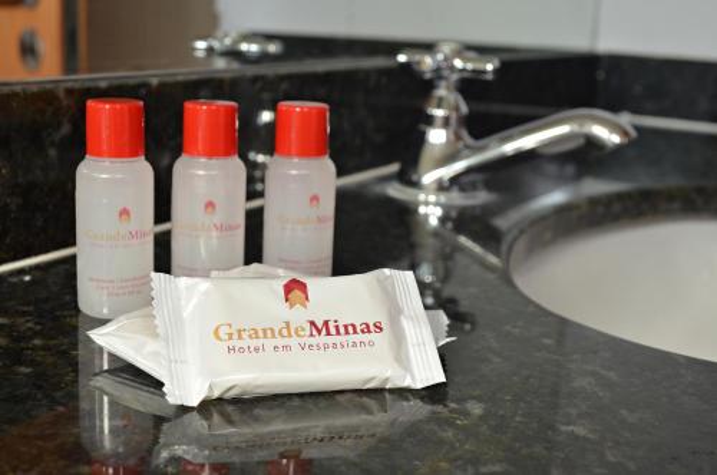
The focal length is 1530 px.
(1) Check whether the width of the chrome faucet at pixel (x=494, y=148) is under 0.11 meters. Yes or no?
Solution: Yes
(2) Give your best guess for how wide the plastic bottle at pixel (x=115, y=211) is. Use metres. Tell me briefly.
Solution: The plastic bottle at pixel (x=115, y=211) is roughly 0.028 meters across.
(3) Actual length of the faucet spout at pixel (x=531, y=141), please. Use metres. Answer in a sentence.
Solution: The object referred to as the faucet spout at pixel (x=531, y=141) is roughly 0.108 meters long.
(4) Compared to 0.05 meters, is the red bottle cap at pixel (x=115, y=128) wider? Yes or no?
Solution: No
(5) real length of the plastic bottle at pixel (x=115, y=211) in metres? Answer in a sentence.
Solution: In the real world, the longest dimension of the plastic bottle at pixel (x=115, y=211) is about 0.079 meters.
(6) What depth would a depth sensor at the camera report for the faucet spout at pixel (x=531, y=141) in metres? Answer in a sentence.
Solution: Looking through the camera, the faucet spout at pixel (x=531, y=141) is about 0.771 meters away.
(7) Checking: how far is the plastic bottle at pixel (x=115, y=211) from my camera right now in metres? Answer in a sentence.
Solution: The plastic bottle at pixel (x=115, y=211) has a depth from the camera of 0.553 meters.
